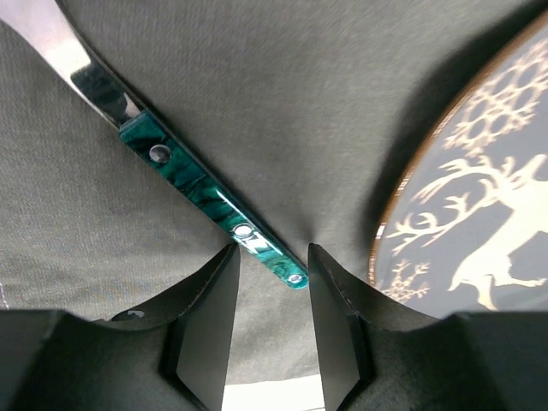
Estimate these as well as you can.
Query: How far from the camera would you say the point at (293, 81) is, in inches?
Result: approx. 3.8 inches
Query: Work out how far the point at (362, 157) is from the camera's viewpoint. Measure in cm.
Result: approx. 11.7 centimetres
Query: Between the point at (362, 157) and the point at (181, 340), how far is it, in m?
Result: approx. 0.085 metres
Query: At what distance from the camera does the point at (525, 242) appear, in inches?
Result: approx. 7.0 inches
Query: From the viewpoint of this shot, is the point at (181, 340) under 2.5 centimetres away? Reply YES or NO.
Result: NO
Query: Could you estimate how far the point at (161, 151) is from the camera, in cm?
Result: approx. 10.3 centimetres
